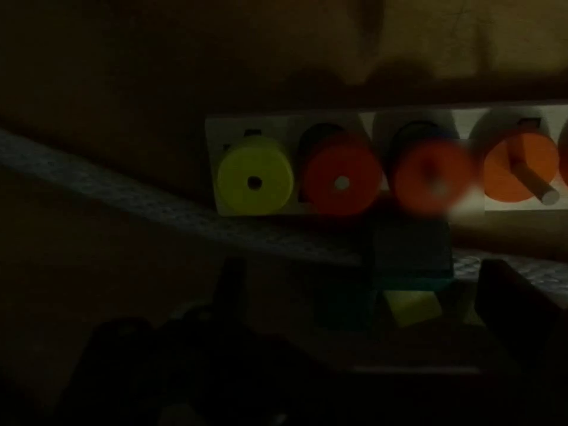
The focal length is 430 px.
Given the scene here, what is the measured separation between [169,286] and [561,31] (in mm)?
247

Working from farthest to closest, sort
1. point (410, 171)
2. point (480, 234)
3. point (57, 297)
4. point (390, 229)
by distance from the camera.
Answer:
point (57, 297)
point (480, 234)
point (390, 229)
point (410, 171)

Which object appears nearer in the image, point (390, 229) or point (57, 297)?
point (390, 229)

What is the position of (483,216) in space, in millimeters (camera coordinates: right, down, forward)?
(110, 2, 239)

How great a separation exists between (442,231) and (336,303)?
0.232 feet

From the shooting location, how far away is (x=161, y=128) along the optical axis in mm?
229

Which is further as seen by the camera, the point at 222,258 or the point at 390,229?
the point at 222,258

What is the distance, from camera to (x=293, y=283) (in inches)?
10.49

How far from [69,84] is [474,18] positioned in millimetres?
199

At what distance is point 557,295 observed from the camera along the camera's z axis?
24.5 cm

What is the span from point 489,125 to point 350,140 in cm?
6.6

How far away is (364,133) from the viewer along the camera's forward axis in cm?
21.0

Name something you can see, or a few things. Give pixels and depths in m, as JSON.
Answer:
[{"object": "dark teal block", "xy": [413, 254], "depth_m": 0.216}]

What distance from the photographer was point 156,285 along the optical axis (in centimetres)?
27.4

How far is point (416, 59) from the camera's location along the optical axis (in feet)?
0.67

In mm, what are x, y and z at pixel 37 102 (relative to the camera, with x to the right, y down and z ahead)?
(-130, -58, 229)

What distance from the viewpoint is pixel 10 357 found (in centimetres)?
31.4

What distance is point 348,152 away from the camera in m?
0.20
